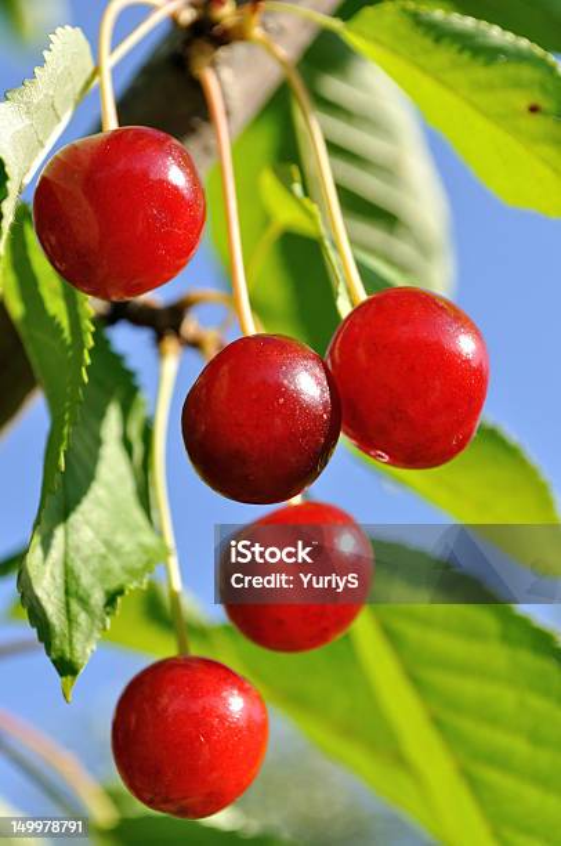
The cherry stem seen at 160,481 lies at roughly 0.27 m from the camera.
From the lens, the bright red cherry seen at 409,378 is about 0.22 m away.
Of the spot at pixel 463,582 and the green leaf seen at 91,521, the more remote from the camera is the spot at pixel 463,582.
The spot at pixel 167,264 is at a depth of 0.22 m.
